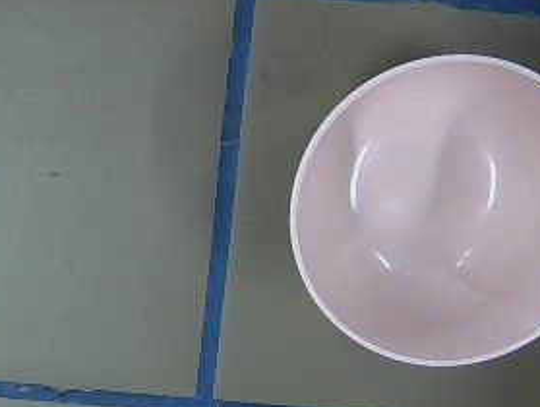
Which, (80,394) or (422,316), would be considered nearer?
(422,316)

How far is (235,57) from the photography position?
46.8 centimetres

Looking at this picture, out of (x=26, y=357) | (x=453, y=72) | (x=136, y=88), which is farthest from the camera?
(x=26, y=357)

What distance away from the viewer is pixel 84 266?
0.489 metres

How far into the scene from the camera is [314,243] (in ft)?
1.503

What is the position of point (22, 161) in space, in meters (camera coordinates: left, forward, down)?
(0.133, 0.470, -0.022)

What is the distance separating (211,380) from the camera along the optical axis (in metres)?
0.514

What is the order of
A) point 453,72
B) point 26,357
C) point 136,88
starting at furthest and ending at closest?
1. point 26,357
2. point 136,88
3. point 453,72

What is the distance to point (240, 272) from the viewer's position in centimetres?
50.0

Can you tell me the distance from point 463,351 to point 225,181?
148 millimetres

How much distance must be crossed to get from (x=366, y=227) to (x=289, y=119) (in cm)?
7.3

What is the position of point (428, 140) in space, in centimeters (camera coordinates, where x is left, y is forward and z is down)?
(-8.3, 48.4, -3.4)

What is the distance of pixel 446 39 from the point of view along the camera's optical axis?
47.7 centimetres

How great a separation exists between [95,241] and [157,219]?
0.036 m

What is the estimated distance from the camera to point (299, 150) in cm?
48.5

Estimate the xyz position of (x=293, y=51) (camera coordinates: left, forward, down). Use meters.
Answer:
(-0.012, 0.471, -0.080)

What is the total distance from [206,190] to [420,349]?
0.450 feet

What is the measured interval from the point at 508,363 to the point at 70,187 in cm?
26.6

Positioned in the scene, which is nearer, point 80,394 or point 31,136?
point 31,136

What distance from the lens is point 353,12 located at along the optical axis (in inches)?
18.44

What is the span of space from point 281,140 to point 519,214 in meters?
0.128

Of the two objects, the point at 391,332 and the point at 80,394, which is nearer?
the point at 391,332

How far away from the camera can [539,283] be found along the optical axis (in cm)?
46.4
